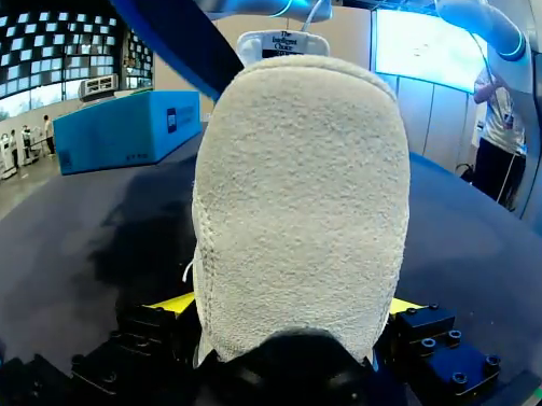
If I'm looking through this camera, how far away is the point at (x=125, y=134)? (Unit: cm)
Its depth is about 36.3 centimeters.
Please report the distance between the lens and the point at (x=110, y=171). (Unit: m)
Somewhere near 0.372 meters.
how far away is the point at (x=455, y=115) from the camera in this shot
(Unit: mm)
It's about 1811 millimeters away.
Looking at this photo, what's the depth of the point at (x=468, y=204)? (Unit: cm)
It's roughly 26.2 centimeters from the lens.
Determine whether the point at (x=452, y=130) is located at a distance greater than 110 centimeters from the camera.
yes
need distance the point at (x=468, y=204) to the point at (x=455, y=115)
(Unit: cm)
About 254.8 centimeters, straight-line.
